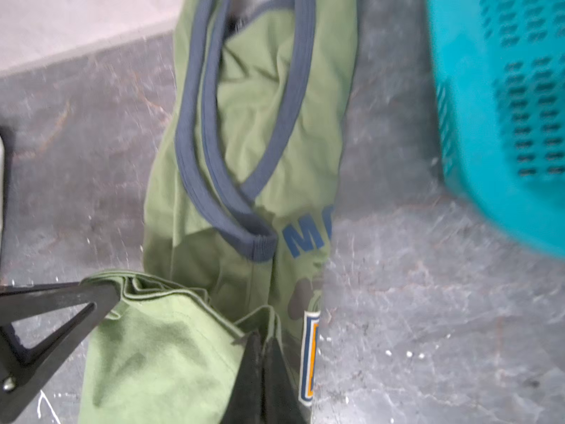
What's the camera's distance to the spot at pixel (382, 195)?
A: 0.33 m B: 0.19 m
B
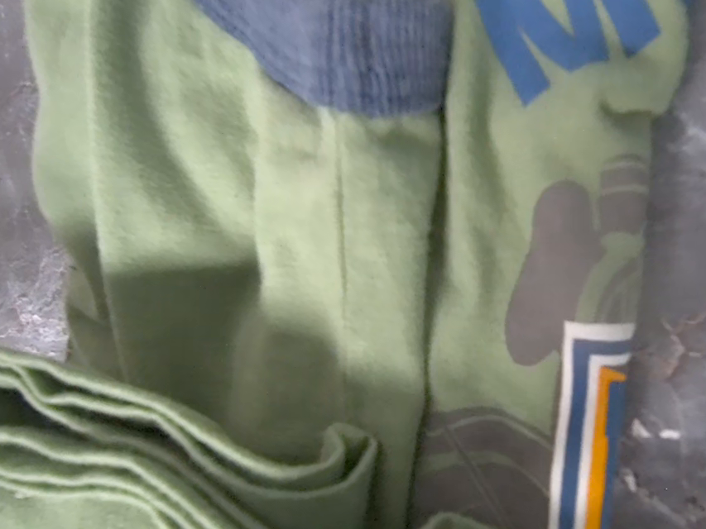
What's the camera's distance to the spot at pixel (103, 191)?
A: 0.24 m B: 0.15 m
B
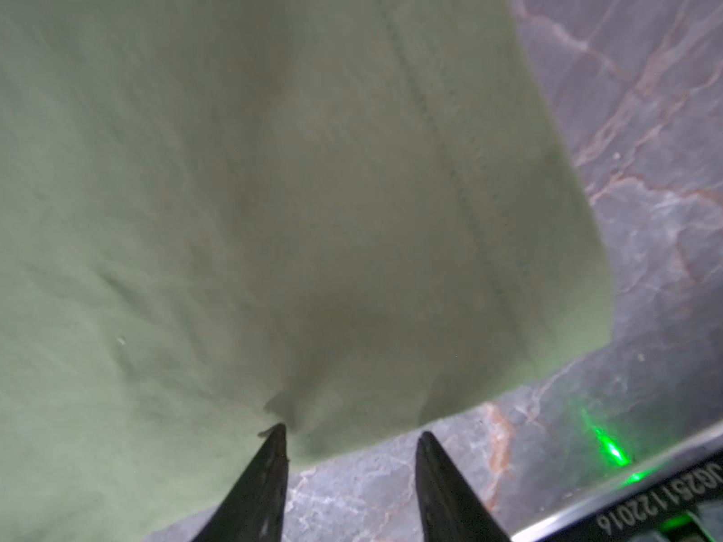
What's the camera's distance to the spot at pixel (541, 407)?
A: 0.05 m B: 0.22 m C: 0.10 m
C
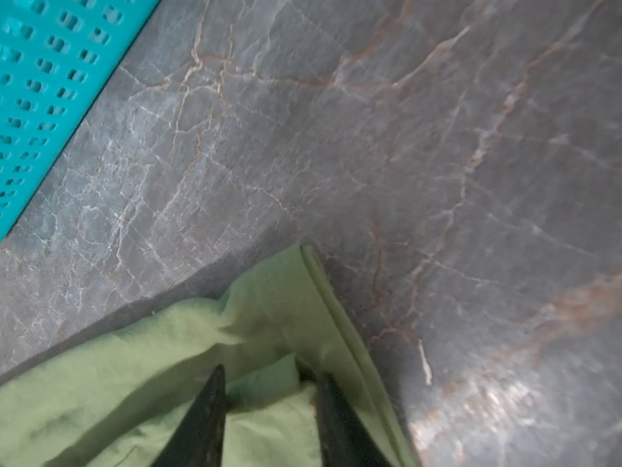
What's the camera's distance to the spot at pixel (39, 299)?
A: 0.05 m B: 0.08 m C: 0.16 m D: 0.29 m
C
